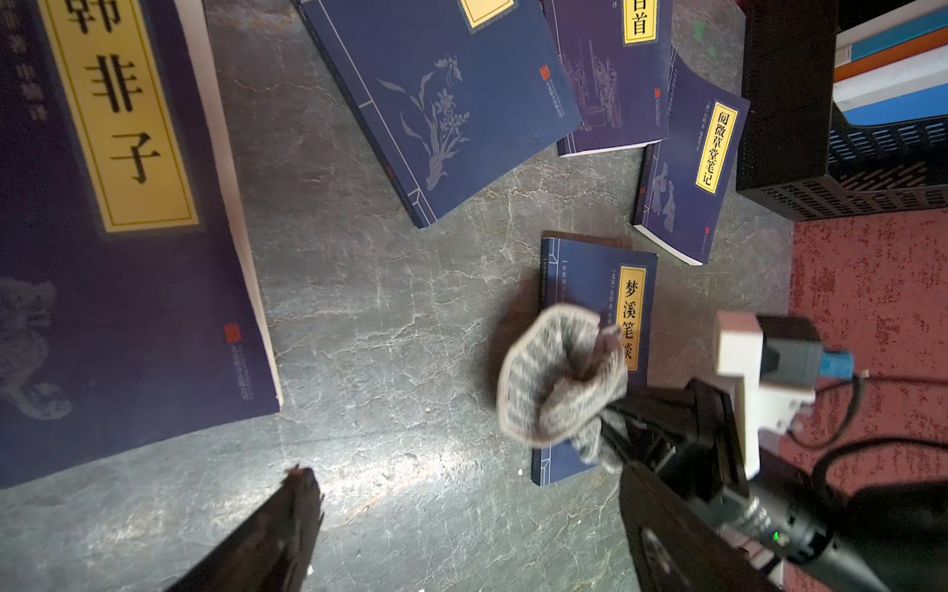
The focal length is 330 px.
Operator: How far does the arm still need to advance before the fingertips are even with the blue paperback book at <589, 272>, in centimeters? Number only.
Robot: 20.3
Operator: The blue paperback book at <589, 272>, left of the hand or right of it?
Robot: right
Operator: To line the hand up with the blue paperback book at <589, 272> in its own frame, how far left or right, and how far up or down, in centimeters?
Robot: 10.4 right, 2.7 down
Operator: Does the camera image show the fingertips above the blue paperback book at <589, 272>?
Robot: no
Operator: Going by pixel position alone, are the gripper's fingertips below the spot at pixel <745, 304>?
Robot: yes
